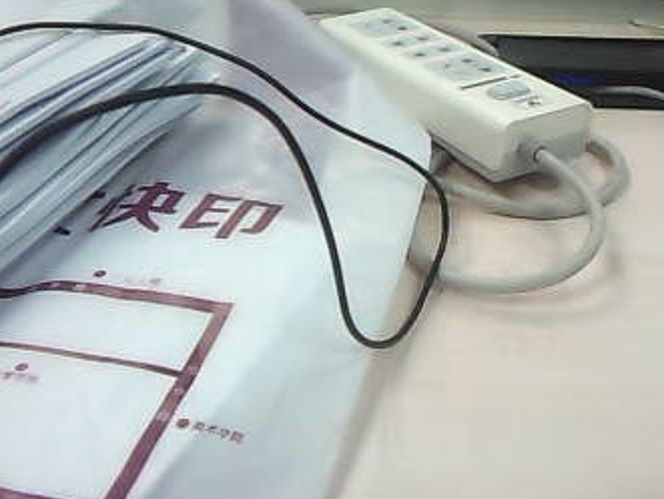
Distance, the spot at pixel <396, 403> to the spot at pixel <614, 67> in centimetres? Roughly is fine. Don't use digits. thirty centimetres
Give the depth of the spot at pixel <512, 385> relative to the camera. (Unit: centimetres) Roughly is fine. Don't use digits. thirty-three centimetres
Please tell me whether the spot at pixel <319, 181> or the spot at pixel <376, 409> is farther from the camera. the spot at pixel <319, 181>
Compare the spot at pixel <396, 403> with the spot at pixel <614, 63>: which one is closer to the camera? the spot at pixel <396, 403>
Can you tell if the spot at pixel <614, 67> is more than 20 centimetres away from the camera? yes
Now find how far the spot at pixel <512, 385> is from the spot at pixel <614, 63>. (Unit: centimetres) Roughly is fine. Don't use digits. twenty-nine centimetres
Next, the distance between the spot at pixel <376, 409> and the spot at pixel <576, 393>. (Unit: centimetres) Roughly is fine. Don't use digits. seven centimetres
